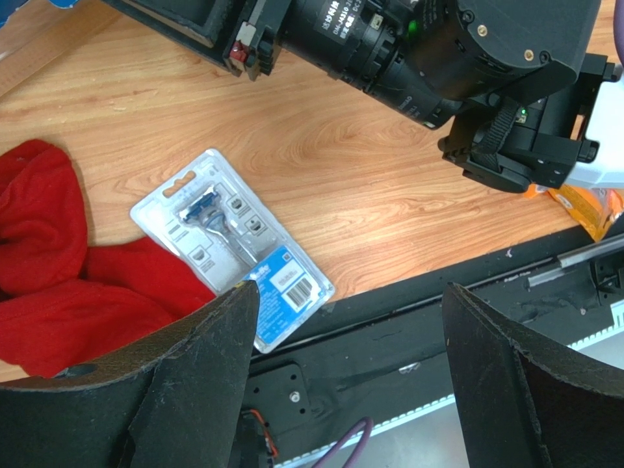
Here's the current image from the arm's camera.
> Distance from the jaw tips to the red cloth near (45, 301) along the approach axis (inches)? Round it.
The red cloth near (45, 301): 4 inches.
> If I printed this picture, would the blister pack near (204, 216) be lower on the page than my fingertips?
No.
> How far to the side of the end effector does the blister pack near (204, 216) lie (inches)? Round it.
It's 6 inches left.
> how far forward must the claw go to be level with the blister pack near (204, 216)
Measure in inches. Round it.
Looks like 8 inches.
